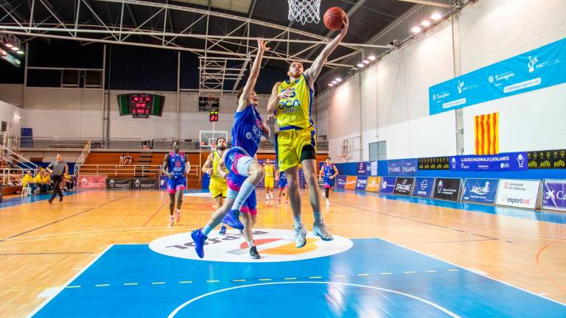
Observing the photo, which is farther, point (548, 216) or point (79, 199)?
point (79, 199)

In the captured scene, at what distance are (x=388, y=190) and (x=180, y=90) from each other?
70.3 feet

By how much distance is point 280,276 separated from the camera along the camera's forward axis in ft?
11.8

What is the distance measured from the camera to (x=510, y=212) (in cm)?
1063

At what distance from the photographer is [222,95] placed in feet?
100

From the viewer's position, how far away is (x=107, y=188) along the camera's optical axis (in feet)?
79.7

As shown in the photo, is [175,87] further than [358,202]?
Yes

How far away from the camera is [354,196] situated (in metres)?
18.3

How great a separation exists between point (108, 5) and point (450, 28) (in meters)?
20.6

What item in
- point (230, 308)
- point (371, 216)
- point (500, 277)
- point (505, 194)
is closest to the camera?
point (230, 308)

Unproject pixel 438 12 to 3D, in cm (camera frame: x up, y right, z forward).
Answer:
(673, 710, 1639)

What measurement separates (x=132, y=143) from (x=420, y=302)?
3277cm

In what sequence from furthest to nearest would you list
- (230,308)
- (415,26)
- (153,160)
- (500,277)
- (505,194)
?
(153,160)
(415,26)
(505,194)
(500,277)
(230,308)

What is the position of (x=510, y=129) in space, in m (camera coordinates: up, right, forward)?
(1.09, 8.33, 13.12)

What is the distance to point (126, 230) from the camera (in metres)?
6.93

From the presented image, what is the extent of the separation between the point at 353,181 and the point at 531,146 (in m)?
13.4

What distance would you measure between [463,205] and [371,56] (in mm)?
12242

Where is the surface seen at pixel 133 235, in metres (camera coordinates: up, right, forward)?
(-1.36, -2.66, 6.38)

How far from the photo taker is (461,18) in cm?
1548

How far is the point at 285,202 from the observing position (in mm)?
14039

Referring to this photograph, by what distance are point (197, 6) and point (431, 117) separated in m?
16.3

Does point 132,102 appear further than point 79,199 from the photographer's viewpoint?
Yes

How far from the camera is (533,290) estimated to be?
10.6ft
